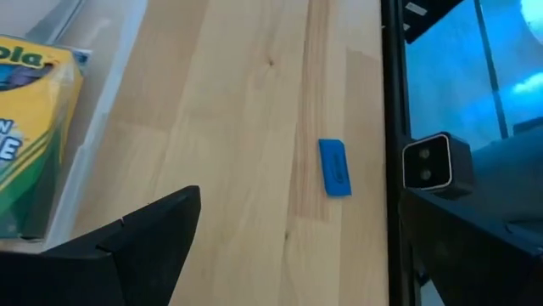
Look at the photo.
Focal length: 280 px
Which has the larger distance to the camera, the crayon box or the eraser? It would be the eraser.
how long the eraser in real life
Give it in inches. Somewhere around 2.0 in.
